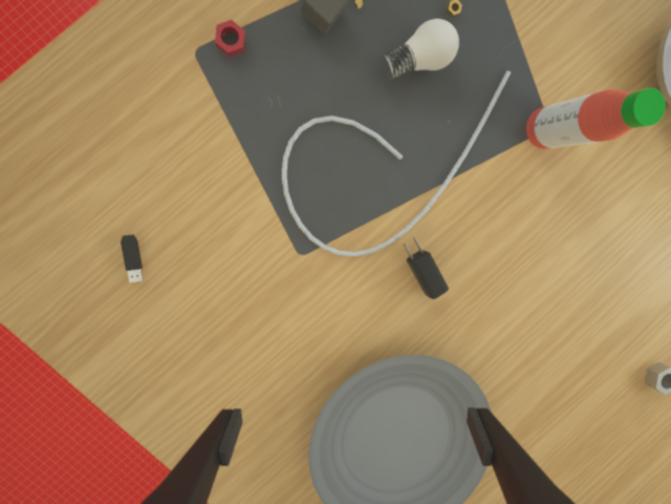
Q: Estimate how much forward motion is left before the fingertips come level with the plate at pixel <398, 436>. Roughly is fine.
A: 30 cm
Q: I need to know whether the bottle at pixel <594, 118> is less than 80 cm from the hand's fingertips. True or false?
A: True
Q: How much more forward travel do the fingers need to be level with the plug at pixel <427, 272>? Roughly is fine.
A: 32 cm
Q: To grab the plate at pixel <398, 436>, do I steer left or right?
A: Right
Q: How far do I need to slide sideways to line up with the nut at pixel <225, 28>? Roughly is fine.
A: Left by 12 cm
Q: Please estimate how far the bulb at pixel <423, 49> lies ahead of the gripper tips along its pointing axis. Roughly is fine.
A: 34 cm
